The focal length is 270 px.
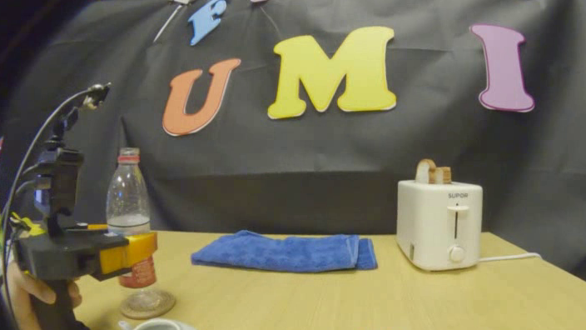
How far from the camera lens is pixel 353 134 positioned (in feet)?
2.325

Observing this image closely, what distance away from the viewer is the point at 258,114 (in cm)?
84.2

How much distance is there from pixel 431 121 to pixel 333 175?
11.74 inches

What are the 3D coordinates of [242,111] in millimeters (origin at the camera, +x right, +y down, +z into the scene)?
(-169, -202, 870)

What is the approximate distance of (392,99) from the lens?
671 millimetres

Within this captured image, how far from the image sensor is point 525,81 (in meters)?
0.499

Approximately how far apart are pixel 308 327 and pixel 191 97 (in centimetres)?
97.4

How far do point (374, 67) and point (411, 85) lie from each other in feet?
0.383

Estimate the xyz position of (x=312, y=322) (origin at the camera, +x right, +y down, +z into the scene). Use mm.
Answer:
(13, 200, 267)

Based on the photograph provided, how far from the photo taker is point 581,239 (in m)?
0.386

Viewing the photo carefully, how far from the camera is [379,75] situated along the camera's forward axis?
2.272 feet

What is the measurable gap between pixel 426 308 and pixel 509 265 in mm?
259

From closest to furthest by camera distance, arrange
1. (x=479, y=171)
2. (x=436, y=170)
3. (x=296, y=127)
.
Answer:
(x=436, y=170), (x=479, y=171), (x=296, y=127)

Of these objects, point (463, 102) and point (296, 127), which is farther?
point (296, 127)

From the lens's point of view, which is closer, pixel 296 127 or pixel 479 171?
pixel 479 171

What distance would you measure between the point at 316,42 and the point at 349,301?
801 millimetres

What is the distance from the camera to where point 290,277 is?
16.67 inches

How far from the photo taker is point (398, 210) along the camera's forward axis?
1.984 ft

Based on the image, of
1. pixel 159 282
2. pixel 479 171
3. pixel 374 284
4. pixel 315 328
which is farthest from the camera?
pixel 479 171

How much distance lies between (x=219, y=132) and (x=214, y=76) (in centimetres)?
26.9

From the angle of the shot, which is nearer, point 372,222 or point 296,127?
point 372,222

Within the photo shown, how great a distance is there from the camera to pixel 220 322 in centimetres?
27.5

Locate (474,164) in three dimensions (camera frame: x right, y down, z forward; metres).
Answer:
(0.444, -0.026, 0.582)
